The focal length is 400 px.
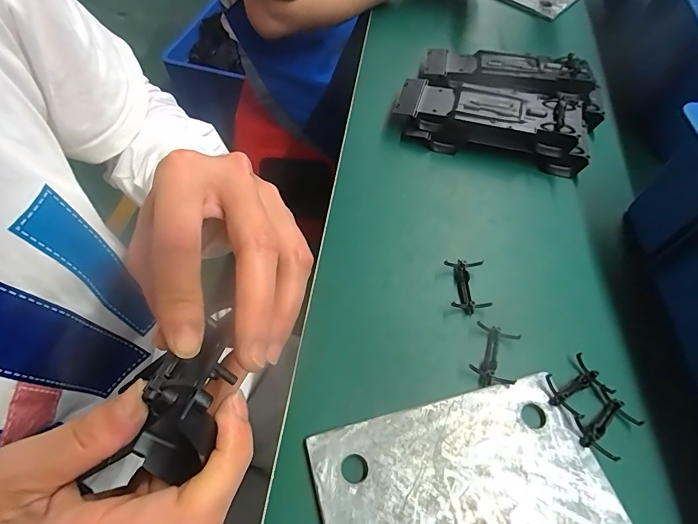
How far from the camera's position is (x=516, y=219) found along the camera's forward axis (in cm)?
42.3

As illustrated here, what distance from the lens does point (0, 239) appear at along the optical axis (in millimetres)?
195

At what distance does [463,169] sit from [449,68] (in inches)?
5.98

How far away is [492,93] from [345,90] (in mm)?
323

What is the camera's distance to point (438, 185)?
0.449 metres

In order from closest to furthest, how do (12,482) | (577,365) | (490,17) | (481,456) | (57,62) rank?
(12,482) < (57,62) < (481,456) < (577,365) < (490,17)

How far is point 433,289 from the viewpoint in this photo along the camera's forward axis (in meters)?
0.374

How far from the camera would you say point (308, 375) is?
1.026ft

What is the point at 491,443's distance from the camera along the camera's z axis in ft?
0.972

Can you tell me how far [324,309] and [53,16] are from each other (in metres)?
0.272

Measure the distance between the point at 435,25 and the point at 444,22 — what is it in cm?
2.0

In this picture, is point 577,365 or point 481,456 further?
point 577,365

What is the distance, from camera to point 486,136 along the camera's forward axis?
448 mm

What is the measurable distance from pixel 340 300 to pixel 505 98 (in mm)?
307

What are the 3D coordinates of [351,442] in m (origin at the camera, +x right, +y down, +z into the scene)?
(0.001, 0.128, 0.287)

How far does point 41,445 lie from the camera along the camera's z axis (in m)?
0.145

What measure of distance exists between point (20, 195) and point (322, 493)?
25.2 centimetres

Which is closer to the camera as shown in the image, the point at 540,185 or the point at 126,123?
the point at 126,123

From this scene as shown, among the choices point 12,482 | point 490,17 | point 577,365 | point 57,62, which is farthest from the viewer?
point 490,17

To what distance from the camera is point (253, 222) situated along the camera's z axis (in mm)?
174

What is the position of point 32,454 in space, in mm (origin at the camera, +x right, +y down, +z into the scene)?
(-118, 72, 144)

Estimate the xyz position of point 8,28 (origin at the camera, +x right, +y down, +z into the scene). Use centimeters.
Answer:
(-18.4, -12.6, 20.7)

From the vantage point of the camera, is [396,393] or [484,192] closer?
[396,393]
